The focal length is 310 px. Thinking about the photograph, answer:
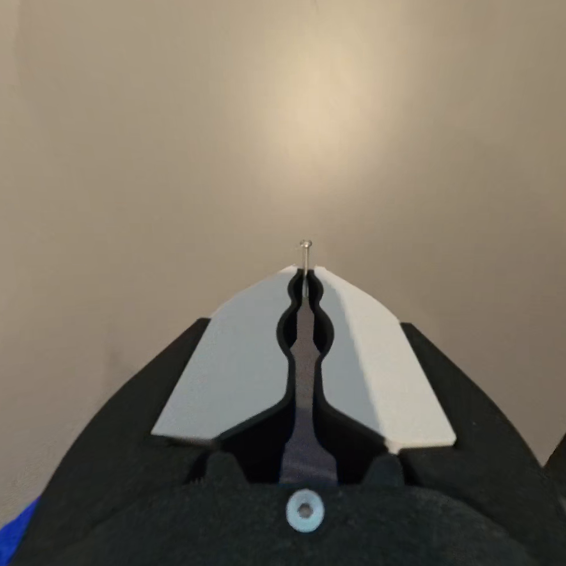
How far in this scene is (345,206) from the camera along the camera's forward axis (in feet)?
0.735

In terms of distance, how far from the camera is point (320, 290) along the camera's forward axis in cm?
11.5

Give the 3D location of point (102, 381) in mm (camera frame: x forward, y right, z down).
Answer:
(262, -143, 79)

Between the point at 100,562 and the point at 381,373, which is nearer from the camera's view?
the point at 100,562

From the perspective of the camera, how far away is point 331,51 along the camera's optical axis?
0.204 m

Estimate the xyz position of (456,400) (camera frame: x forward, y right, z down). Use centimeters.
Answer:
(6.8, 4.0, 2.7)

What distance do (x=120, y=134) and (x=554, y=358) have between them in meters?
0.368

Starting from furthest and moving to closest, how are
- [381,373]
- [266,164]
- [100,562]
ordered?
[266,164] > [381,373] > [100,562]

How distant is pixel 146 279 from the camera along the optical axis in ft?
0.797

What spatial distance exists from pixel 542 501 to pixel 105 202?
265 mm

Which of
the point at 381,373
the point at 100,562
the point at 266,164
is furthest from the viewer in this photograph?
the point at 266,164

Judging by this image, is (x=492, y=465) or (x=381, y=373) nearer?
(x=492, y=465)

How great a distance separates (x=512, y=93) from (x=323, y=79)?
0.127 metres

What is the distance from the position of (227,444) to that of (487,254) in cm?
23.7

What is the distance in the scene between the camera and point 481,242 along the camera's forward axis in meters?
0.223

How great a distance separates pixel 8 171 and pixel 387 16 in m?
0.268

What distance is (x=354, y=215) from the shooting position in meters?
0.225

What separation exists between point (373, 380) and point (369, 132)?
0.626ft

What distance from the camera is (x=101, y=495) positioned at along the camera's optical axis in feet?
0.182

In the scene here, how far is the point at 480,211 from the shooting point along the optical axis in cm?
21.9

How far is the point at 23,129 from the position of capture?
0.738ft

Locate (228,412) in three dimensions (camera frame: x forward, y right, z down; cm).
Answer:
(6.8, -1.1, 2.8)
